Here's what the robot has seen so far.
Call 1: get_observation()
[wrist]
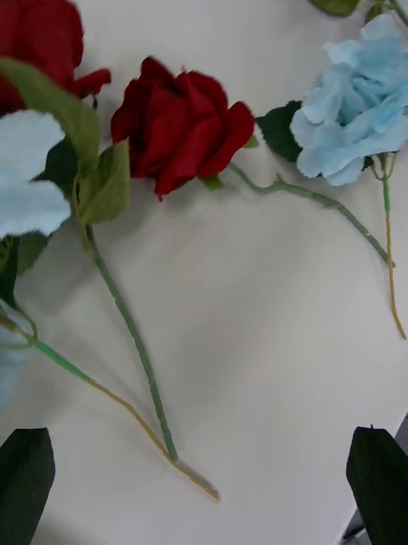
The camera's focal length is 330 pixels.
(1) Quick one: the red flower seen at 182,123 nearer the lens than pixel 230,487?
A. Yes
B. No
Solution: A
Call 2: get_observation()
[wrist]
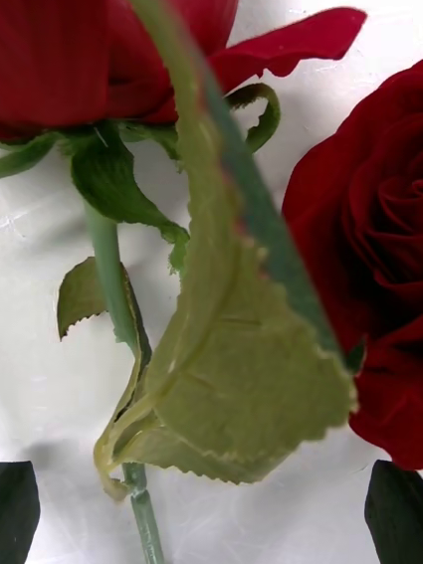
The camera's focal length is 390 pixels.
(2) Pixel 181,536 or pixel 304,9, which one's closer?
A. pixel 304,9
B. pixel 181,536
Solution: A
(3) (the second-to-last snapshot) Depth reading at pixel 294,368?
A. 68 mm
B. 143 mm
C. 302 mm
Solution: C
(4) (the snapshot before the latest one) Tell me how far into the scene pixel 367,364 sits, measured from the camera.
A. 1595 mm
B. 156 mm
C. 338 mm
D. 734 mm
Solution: C
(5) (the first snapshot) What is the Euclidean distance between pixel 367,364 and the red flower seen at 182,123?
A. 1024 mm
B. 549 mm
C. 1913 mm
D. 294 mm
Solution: D
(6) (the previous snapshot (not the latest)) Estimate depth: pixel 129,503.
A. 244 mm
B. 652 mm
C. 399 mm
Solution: A
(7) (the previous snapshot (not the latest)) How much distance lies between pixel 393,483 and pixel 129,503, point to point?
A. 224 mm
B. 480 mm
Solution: A
